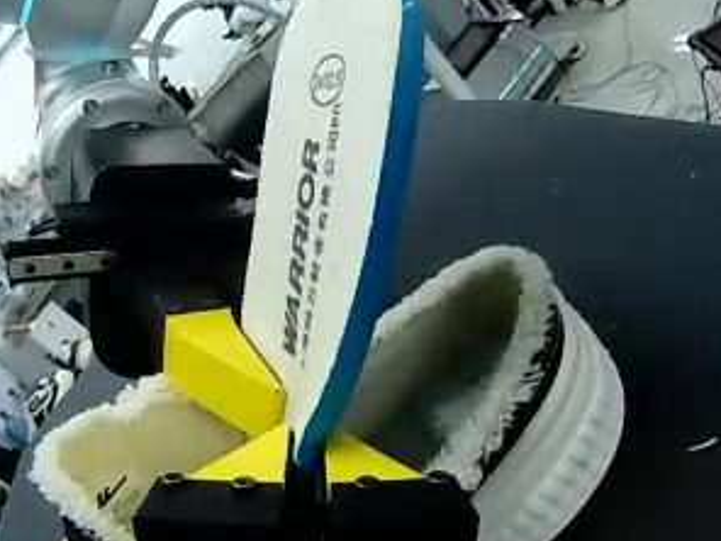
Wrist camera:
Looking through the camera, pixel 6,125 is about 3585mm away.
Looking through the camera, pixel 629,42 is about 1576mm away.
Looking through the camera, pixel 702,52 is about 749mm away.
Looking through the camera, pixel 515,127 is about 279mm away.
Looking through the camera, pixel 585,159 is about 220mm away.
